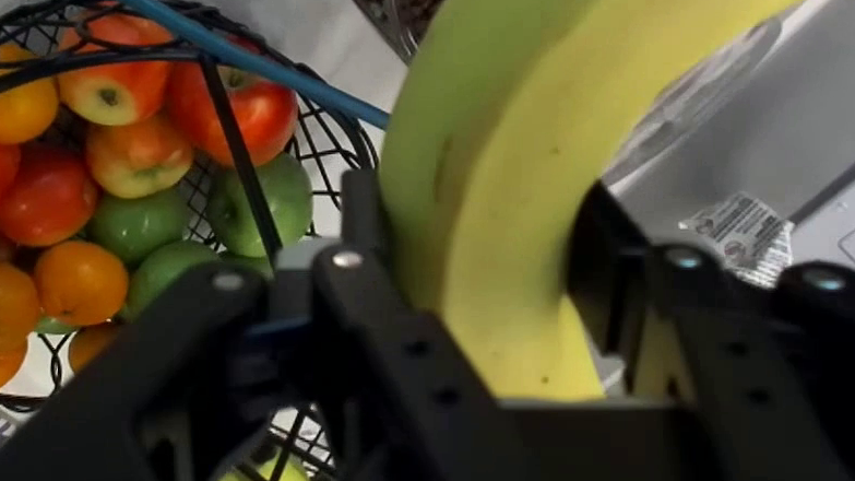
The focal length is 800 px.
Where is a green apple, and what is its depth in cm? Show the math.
Location: (135, 224)
Edges: (98, 243), (179, 194)
Apparent size = √((179 - 98)² + (243 - 194)²) = 95 px
Actual size ≈ 5.9 cm
Depth = focal length · actual size / apparent size = 800 · 5.9 / 95 = 49.7 cm
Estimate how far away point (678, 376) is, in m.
0.096
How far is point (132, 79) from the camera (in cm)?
41.6
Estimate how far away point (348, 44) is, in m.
0.542
